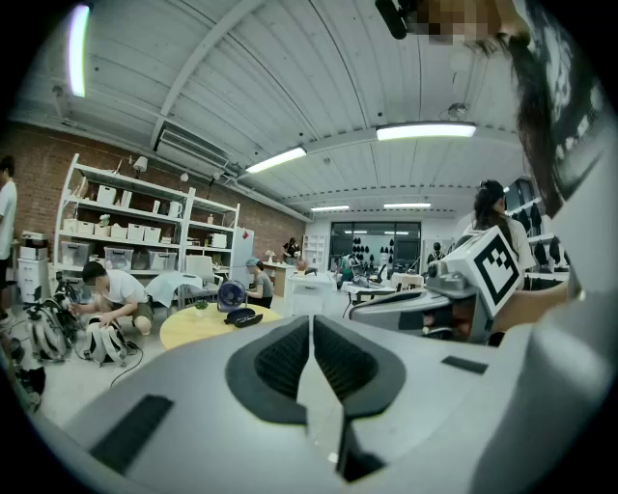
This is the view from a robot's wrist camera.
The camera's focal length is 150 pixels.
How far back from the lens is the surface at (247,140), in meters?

2.046 meters

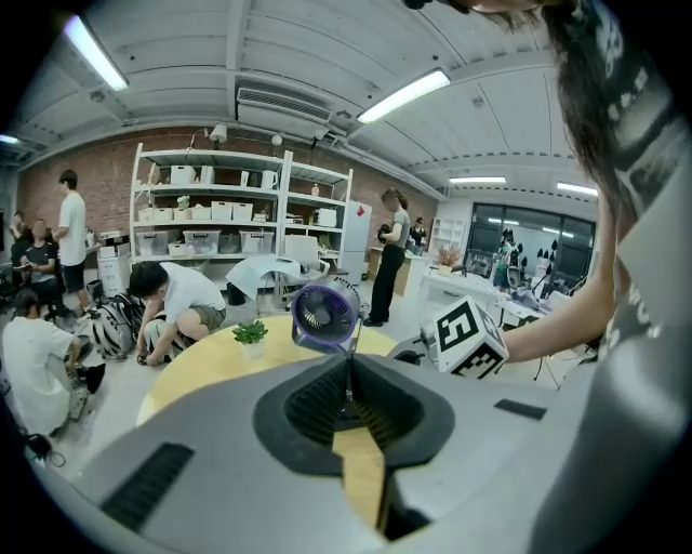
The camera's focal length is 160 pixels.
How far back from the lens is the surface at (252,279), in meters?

1.244 meters

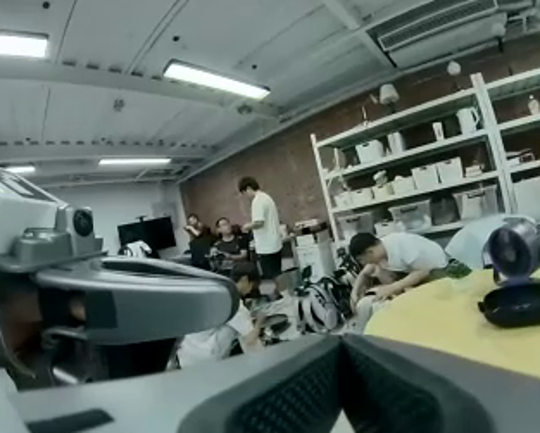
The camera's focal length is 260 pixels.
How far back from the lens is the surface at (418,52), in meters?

2.268 meters

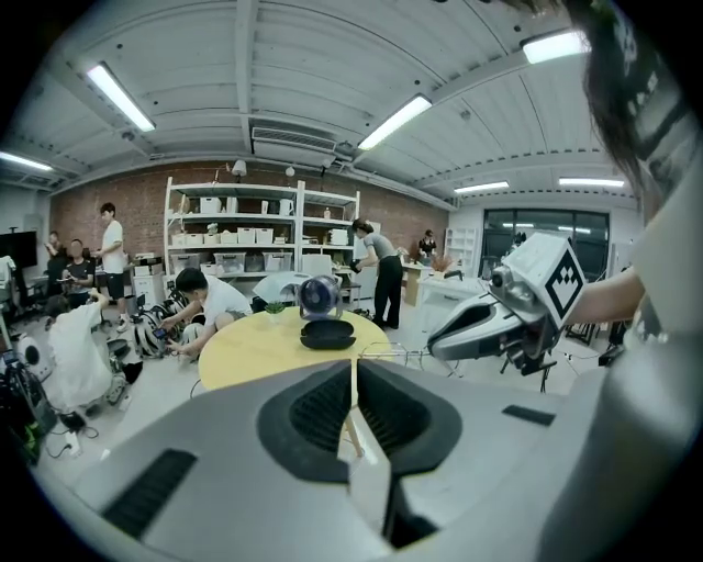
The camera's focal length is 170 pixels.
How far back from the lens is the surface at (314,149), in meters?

2.237 meters

